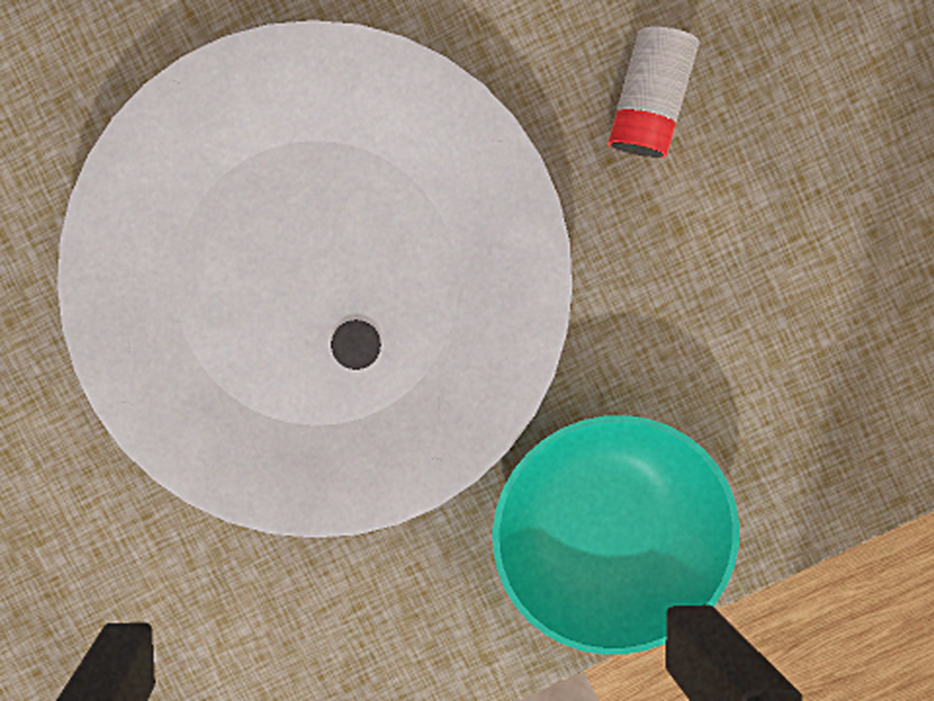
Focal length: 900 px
(1) What left-right and up-down translation of the end effector aligns it with the plate at x=302, y=242, leaving depth alone?
Solution: left 3.1 centimeters and up 6.5 centimeters
(2) Does the extended centerline of the gripper come within 3 centimeters of the coin at x=355, y=345? Reply YES or NO.
Solution: YES
(3) how much to nudge the hand left or right for the battery at x=652, y=92
Solution: right 11.9 centimeters
(4) Estimate the camera's range to the bowl at x=613, y=532.
Solution: about 42.3 centimeters
(5) How far does the camera sit from the coin at x=355, y=345?
Solution: about 41.5 centimeters
(6) Check whether the end effector's approach axis comes within 3.4 centimeters of the spot at x=285, y=283. Reply YES or NO.
Solution: NO
(7) From the jaws, how far left or right is the bowl at x=613, y=532?
Solution: right 11.5 centimeters
(8) Tell me whether the spot at x=810, y=384 is left or right of the end effector.
Solution: right
